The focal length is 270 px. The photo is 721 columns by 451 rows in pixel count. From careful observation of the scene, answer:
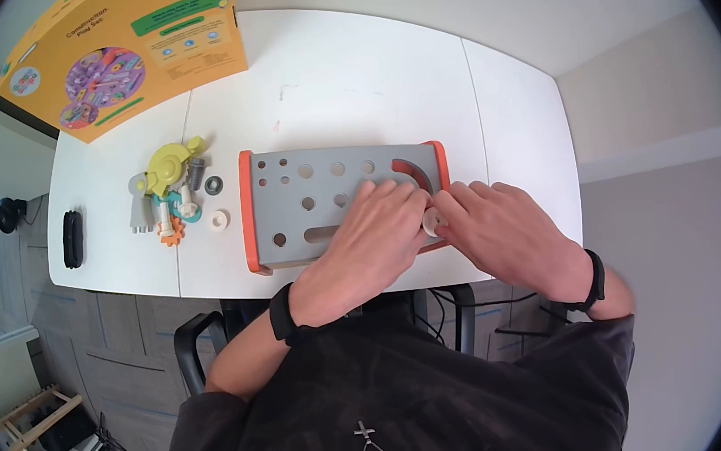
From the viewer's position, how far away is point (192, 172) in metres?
0.39

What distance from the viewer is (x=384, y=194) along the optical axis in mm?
279

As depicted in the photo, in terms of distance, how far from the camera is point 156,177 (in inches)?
13.91

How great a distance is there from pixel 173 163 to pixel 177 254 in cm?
15.4

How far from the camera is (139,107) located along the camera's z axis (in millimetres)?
354

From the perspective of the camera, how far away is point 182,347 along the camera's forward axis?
37.0 centimetres

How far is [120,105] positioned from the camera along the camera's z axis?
1.040 ft

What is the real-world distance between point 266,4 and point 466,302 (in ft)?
2.49

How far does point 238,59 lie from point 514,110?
0.65 metres

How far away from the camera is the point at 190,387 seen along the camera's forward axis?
36.3 cm

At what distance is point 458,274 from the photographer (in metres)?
0.50

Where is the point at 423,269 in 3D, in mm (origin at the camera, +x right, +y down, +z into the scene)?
(115, 80, 485)

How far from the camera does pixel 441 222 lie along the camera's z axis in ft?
0.97

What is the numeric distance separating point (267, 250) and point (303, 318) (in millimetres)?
91

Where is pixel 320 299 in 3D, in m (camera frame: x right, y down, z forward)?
(-0.035, 0.065, 0.232)

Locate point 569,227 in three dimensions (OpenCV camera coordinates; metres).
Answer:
(0.590, 0.002, 0.602)

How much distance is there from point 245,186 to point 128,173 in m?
0.29

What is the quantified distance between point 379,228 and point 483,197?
4.18 inches
